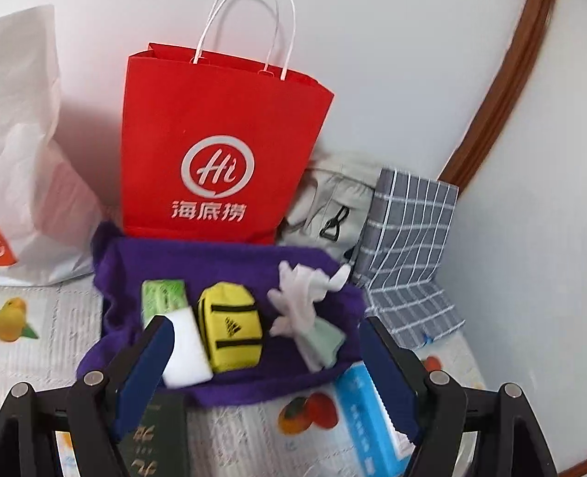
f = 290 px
In this picture, how far from the camera is the surface at (123, 44)? I need it in cm. Roughly is fine. Digits only.

25

how far away is the surface at (123, 44) from the surface at (319, 17)
I need it in cm. Roughly is fine. Digits only.

27

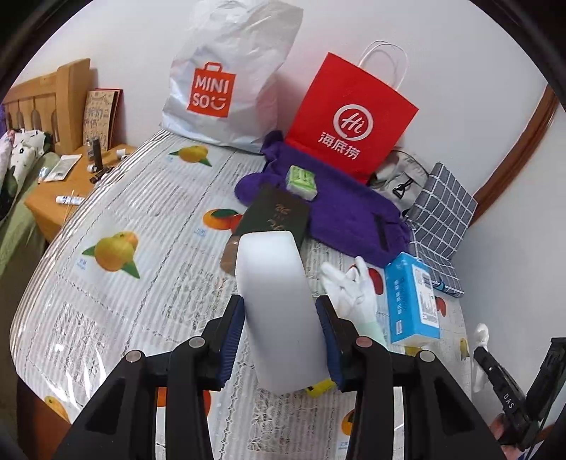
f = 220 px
In this picture, how far from the camera is the surface at (367, 357)? I need it in cm. Roughly is fine. Digits only.

7

how far away is the surface at (354, 387) from the surface at (304, 343)
I need it in cm. Roughly is fine. Digits only.

3

